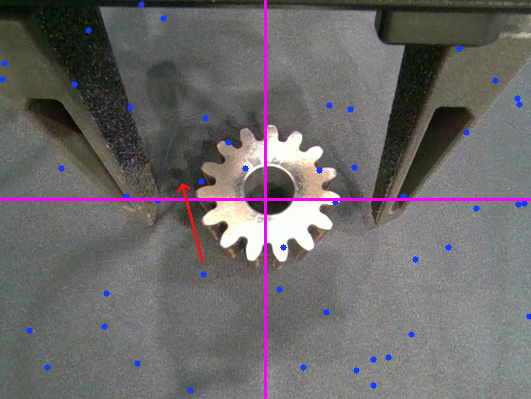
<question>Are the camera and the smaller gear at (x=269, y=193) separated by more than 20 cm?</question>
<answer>No</answer>
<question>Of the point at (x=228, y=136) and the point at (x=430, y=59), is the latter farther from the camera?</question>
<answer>No</answer>
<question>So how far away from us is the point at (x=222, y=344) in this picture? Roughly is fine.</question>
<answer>I'd say 11 cm.</answer>
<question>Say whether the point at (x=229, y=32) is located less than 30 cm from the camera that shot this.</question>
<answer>Yes</answer>
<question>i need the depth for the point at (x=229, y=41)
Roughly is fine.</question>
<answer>About 14 cm.</answer>
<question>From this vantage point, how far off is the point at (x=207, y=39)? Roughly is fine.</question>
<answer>Somewhere near 14 cm.</answer>
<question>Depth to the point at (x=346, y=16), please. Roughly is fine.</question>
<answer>15 cm, roughly.</answer>
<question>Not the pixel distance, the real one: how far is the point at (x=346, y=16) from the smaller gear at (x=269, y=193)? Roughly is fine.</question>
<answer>They're about 9 cm apart.</answer>
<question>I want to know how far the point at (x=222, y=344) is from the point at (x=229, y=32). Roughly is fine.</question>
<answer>I get 12 cm.</answer>
